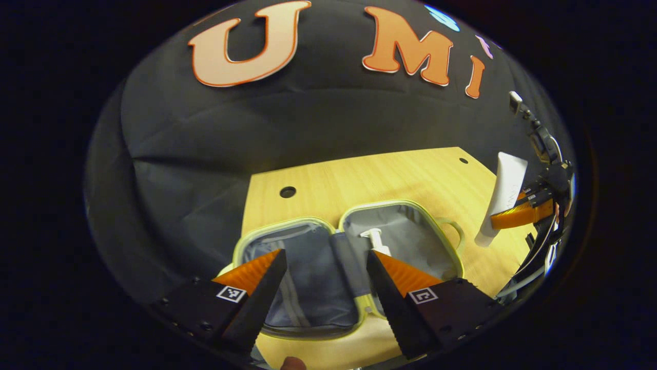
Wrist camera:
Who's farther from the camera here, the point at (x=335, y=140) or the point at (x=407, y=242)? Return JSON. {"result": "point at (x=335, y=140)"}
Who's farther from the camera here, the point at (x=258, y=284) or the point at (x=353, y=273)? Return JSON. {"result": "point at (x=353, y=273)"}
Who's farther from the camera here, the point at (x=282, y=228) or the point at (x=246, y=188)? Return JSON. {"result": "point at (x=246, y=188)"}
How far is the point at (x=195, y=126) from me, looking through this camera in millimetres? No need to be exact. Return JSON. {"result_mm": 347}
